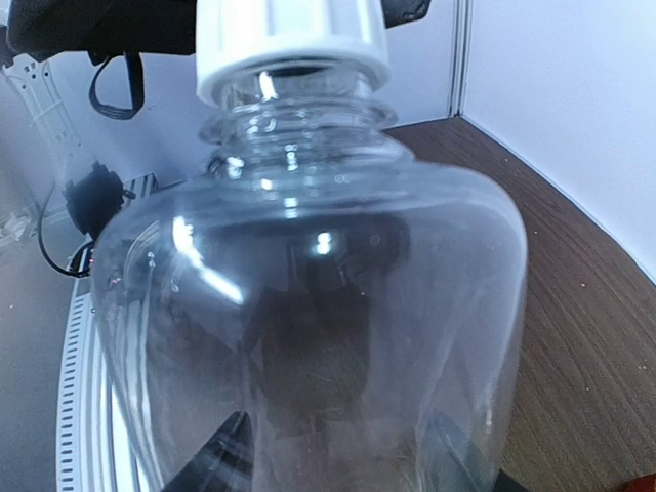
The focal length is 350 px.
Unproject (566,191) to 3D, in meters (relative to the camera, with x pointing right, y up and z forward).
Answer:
(0.427, 0.097, 0.534)

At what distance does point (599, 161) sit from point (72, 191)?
0.799 m

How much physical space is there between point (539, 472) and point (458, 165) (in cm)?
50.8

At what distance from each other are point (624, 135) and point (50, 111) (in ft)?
2.638

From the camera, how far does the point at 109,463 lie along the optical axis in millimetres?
263

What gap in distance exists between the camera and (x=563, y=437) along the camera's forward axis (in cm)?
25.9

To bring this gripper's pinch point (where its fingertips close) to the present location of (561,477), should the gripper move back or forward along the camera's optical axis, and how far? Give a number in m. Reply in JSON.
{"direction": "forward", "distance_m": 0.139}

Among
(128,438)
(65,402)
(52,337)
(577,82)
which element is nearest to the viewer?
(128,438)

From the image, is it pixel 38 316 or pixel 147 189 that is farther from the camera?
pixel 147 189

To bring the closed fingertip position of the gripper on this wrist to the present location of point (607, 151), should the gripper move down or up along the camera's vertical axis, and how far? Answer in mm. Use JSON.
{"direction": "up", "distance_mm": 205}

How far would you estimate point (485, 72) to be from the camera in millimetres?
649

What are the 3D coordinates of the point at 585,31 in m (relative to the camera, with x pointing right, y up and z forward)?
(0.405, 0.341, 0.381)

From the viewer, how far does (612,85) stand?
378 mm

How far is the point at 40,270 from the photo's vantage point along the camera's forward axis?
46.9 centimetres

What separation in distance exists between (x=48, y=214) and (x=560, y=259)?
0.950 meters

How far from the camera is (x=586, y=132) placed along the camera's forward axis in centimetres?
45.8

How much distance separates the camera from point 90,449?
0.891ft

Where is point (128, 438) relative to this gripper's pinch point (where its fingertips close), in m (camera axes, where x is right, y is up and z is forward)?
(-0.220, -0.152, 0.195)

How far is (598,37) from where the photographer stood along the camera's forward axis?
36.5 cm

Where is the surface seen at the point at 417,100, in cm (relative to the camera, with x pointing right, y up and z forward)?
(19.7, 33.4, 75.1)

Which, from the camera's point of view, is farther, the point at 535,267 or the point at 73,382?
the point at 535,267

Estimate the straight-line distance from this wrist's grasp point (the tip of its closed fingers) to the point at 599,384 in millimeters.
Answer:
370

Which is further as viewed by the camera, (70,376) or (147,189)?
(147,189)

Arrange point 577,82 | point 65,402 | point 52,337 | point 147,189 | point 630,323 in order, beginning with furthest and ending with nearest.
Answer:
point 147,189, point 577,82, point 52,337, point 630,323, point 65,402

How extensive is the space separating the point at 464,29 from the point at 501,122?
232mm

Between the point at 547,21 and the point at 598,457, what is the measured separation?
651 mm

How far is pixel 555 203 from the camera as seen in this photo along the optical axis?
1.673 ft
